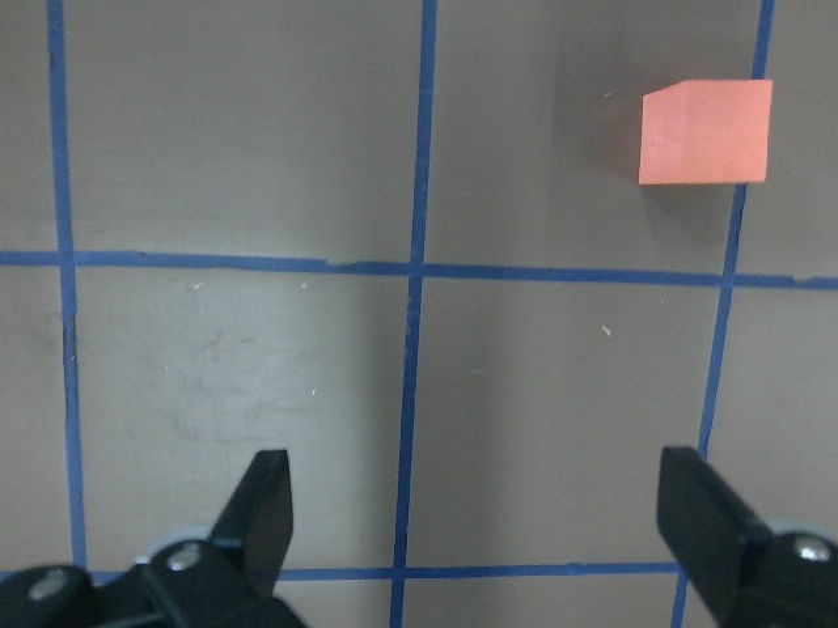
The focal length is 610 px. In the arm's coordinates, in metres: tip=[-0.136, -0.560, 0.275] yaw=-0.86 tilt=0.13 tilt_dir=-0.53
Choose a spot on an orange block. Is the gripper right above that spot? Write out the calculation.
Orange block: at (705, 127)
Spot straight below the gripper: (404, 301)
Gap right in the picture ≈ 0.188 m
Gap up in the picture ≈ 0.113 m
Picture right, in the arm's axes = (cos(yaw), sin(yaw)) = (cos(-0.86), sin(-0.86)) = (0.652, -0.758)
Picture up, in the arm's axes = (-sin(yaw), cos(yaw)) = (0.758, 0.652)
Move = gap right * picture right + gap up * picture up = 0.188 * (0.652, -0.758) + 0.113 * (0.758, 0.652) = (0.208, -0.069) m
New position = tip + move = (-0.136, -0.560) + (0.208, -0.069) = (0.072, -0.629) m
Length of the move = sqrt(0.208^2 + (-0.069)^2) = 0.219 m
Lined up (within 0.02 m)? 0.219 >= 0.02, so no
